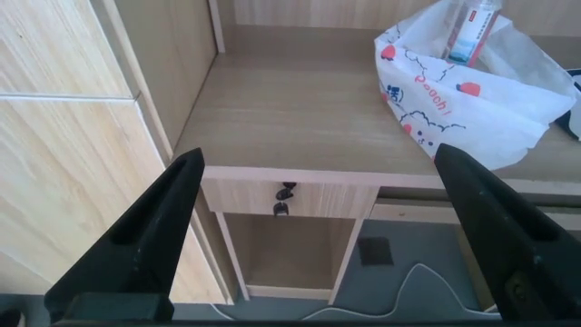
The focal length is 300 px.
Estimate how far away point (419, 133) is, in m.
0.450
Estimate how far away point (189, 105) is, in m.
0.495
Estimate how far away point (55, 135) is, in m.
0.394
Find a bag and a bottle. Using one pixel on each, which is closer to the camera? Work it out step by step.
Bag: pixel (463, 107), depth ≈ 39.8 cm
Bottle: pixel (470, 33), depth ≈ 34.3 cm
Comparison: 34.3 < 39.8
Closer: bottle
